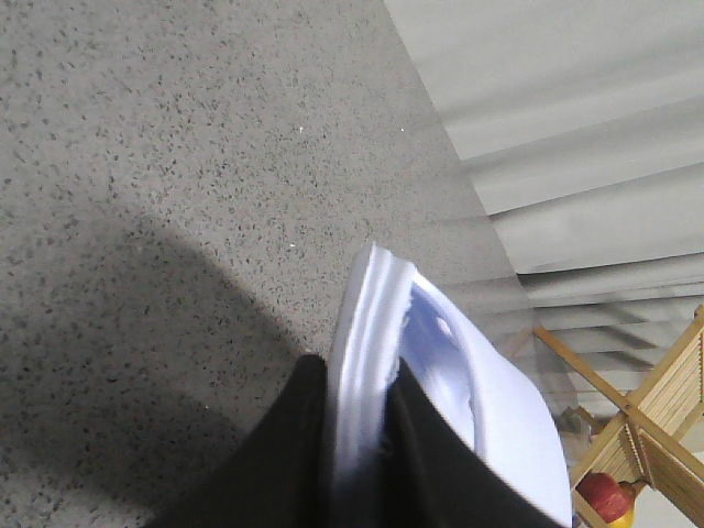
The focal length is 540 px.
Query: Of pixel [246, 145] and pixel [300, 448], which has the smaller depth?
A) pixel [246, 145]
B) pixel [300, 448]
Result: B) pixel [300, 448]
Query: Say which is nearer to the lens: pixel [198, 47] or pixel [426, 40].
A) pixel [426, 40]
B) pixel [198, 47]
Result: B) pixel [198, 47]
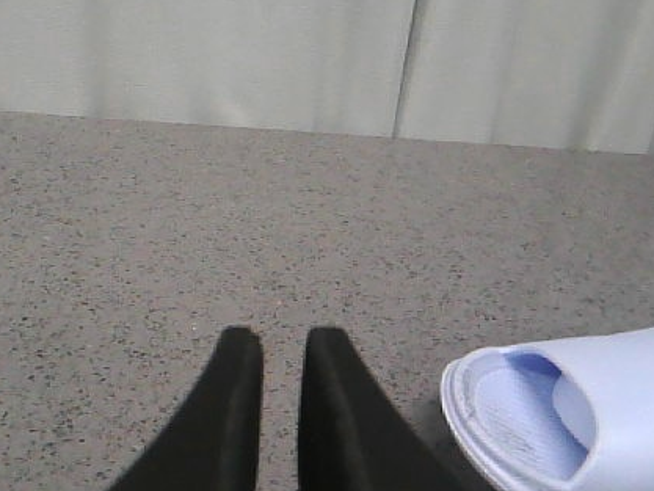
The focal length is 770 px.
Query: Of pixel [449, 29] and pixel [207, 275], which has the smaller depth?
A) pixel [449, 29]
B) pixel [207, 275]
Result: B) pixel [207, 275]
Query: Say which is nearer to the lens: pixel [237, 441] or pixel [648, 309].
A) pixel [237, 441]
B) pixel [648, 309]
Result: A) pixel [237, 441]
